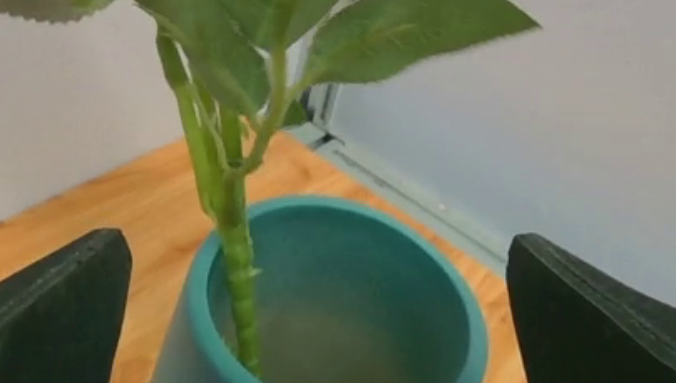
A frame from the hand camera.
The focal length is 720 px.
Guess how far point x=141, y=266 is from the lens. Use millimeters.

About 437 millimetres.

For this photo, is point x=517, y=102 or point x=430, y=283 closer to the camera?

Point x=430, y=283.

Less than 780 millimetres between the lens and point x=546, y=209? True or false?

True.

What's the depth to point x=402, y=166? Use millimeters.

About 639 millimetres.

Is point x=343, y=328 or point x=394, y=181 the nearer one?

Point x=343, y=328.

